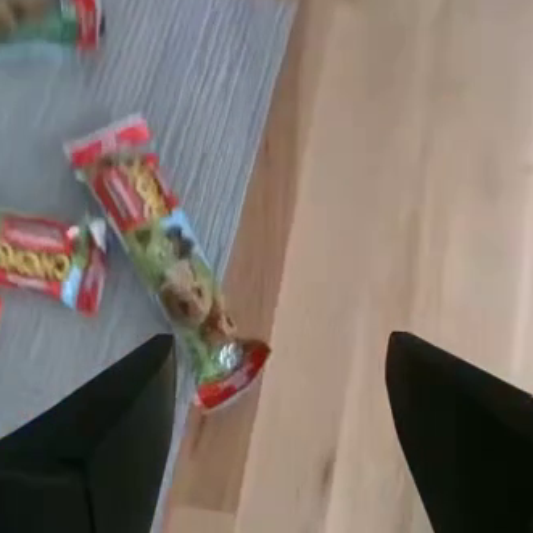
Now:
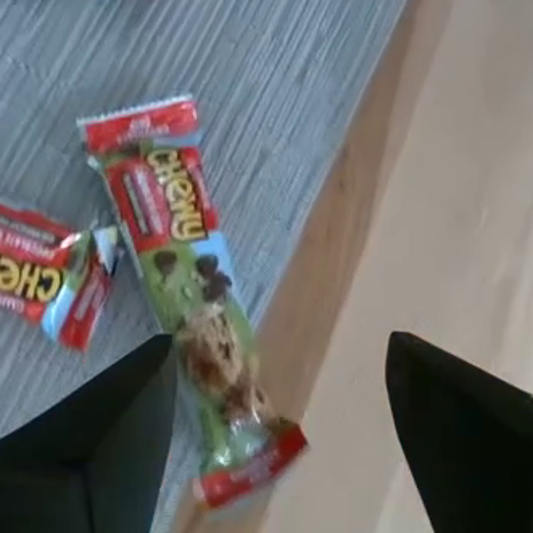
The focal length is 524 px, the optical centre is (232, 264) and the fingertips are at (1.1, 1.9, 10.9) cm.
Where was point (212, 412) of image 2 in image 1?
[195, 336]
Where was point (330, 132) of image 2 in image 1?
[253, 128]
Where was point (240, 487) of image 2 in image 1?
[227, 392]
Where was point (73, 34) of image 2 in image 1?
[48, 88]
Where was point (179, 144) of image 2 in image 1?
[140, 151]
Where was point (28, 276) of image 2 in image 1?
[46, 262]
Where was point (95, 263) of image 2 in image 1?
[93, 247]
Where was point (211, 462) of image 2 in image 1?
[202, 377]
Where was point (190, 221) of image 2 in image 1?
[156, 203]
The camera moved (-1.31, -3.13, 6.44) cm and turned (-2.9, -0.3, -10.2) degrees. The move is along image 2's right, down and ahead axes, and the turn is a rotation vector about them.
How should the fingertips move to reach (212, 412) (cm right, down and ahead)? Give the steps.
Same point in image 1: (195, 336)
Lens distortion: small
With the camera's turn undone = (195, 336) rotated by (2.9, 0.3, 10.2) degrees = (188, 302)
Disparity in y = 302 - 412 = -110 px
Pixels from centre = 302 - 264 = 38 px
Depth = (focal length × move down - pixels from centre × move ahead) / disparity = (524 × (-3.13) - 38 × 6.44) / (-110) = (-1640.12 - 244.72) / (-110) = -1884.84 / (-110) = 17.1 cm
Right of the camera = (x - centre x) × depth / focal length = (212 - 232) × 17.1 / 524 = -0.7 cm
Down from the camera = (y - centre y) × depth / focal length = (412 - 264) × 17.1 / 524 = 4.8 cm
From the fingertips = (right, down, depth) - fingertips = (-0.7, 4.8, 17.1) - (1.1, 1.9, 10.9) = (-1.8, 2.9, 6.2) cm
If I closed now, would that point be between the fingertips? no
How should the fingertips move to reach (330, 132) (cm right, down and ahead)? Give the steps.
Same point in image 1: (253, 128)
Lens distortion: small
With the camera's turn undone = (253, 128) rotated by (2.9, 0.3, 10.2) degrees = (283, 106)
Disparity in x = 283 - 330 = -47 px
Pixels from centre = 283 - 232 = 51 px
Depth = (focal length × move right - pixels from centre × move ahead) / disparity = (524 × (-1.31) - 51 × 6.44) / (-47) = (-686.44 - 328.44) / (-47) = -1014.88 / (-47) = 21.6 cm
Right of the camera = (x - centre x) × depth / focal length = (330 - 232) × 21.6 / 524 = 4.0 cm
Down from the camera = (y - centre y) × depth / focal length = (132 - 264) × 21.6 / 524 = -5.4 cm
From the fingertips = (right, down, depth) - fingertips = (4.0, -5.4, 21.6) - (1.1, 1.9, 10.9) = (2.9, -7.3, 10.7) cm
If I closed now, would that point be between the fingertips? no
